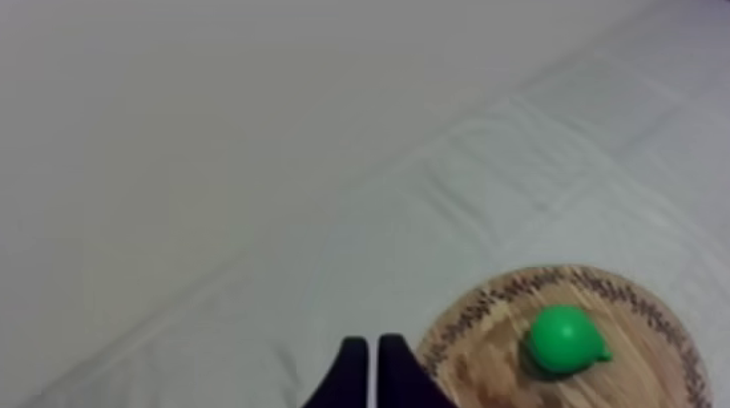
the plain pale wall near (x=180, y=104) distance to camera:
20.1 in.
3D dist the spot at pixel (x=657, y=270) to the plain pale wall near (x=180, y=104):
22.6 in.
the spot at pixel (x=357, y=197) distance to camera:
27.8 in.
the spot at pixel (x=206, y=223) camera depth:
23.7 in.
